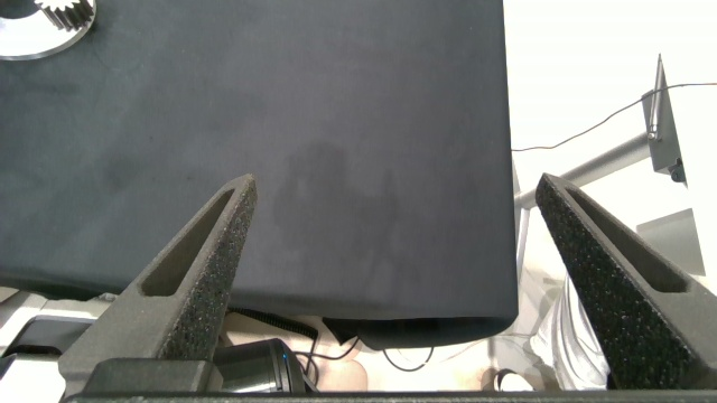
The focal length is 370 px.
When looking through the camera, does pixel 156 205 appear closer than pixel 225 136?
Yes

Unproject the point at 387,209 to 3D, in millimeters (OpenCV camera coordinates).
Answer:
(26, 9, 408)

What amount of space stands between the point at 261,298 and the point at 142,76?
0.271 m

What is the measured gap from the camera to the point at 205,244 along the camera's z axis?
92 mm

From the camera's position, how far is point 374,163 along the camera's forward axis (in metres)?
0.419

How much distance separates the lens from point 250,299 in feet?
1.194

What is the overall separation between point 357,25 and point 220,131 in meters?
0.226

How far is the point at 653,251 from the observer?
8.7cm

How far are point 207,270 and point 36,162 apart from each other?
381 millimetres

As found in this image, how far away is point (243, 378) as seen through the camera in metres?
0.207

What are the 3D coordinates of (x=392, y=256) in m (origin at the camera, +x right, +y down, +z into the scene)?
(0.032, 0.059, 0.394)

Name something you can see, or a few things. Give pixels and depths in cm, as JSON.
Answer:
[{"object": "metal stand", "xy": [667, 112], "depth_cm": 64.3}]

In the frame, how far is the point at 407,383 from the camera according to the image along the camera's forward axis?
43.21 inches

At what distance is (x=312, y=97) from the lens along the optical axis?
0.426 m

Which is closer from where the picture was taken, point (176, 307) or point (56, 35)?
point (176, 307)

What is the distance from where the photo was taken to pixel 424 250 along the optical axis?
404 millimetres

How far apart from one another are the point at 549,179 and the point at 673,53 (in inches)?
31.32

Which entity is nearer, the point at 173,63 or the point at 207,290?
the point at 207,290
